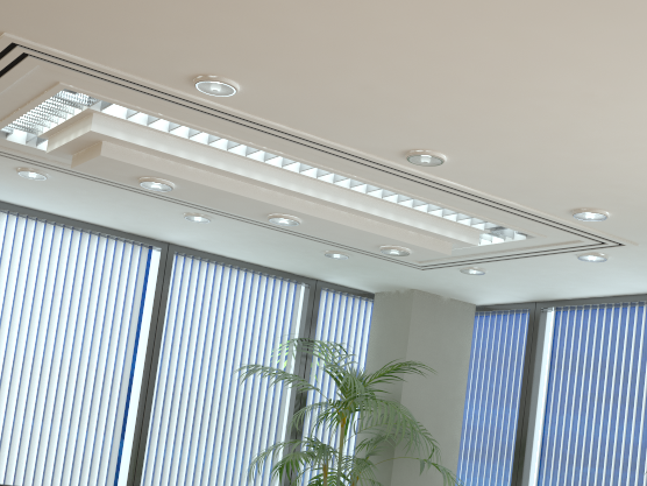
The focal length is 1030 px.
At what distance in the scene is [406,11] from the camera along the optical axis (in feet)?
13.3

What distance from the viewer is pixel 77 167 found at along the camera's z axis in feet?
20.2

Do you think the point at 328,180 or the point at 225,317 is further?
the point at 225,317

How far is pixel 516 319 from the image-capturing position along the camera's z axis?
395 inches

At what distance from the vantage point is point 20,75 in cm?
519

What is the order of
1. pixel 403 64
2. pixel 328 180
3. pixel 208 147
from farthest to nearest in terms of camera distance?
1. pixel 328 180
2. pixel 208 147
3. pixel 403 64

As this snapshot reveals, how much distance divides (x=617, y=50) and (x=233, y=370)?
19.6ft

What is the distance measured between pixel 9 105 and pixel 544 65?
9.79ft

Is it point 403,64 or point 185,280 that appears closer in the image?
point 403,64

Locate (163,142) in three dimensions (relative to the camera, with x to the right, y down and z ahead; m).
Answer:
(-0.92, -0.57, 5.94)

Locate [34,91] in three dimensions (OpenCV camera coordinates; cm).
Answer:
(-154, -80, 546)

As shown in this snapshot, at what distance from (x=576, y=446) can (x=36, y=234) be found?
16.4 feet

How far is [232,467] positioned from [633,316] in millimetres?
3783

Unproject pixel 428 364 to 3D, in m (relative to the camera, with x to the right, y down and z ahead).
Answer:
(1.00, 1.16, 9.81)

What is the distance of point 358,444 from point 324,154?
4.73 meters

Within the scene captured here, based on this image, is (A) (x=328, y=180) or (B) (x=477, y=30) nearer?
(B) (x=477, y=30)

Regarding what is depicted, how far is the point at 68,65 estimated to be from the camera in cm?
499

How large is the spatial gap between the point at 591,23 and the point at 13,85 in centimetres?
298

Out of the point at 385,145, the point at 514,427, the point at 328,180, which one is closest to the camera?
the point at 385,145

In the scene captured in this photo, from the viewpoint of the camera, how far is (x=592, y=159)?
5488 millimetres

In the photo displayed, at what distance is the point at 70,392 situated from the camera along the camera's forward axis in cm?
850

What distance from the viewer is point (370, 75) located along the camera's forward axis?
471 cm

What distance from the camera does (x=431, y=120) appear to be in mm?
5198
